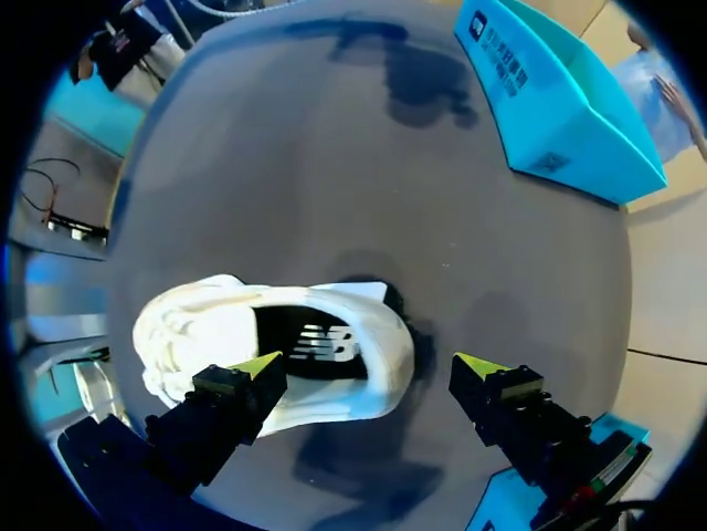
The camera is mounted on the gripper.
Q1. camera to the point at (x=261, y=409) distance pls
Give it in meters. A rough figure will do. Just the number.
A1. 0.07

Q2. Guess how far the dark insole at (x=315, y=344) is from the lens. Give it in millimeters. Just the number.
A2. 164

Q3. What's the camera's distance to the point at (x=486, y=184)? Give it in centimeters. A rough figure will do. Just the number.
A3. 22

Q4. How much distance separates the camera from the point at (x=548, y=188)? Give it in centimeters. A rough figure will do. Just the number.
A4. 22

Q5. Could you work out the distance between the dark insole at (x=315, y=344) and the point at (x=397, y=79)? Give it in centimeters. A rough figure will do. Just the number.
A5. 33

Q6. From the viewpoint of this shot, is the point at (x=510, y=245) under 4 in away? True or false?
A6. False

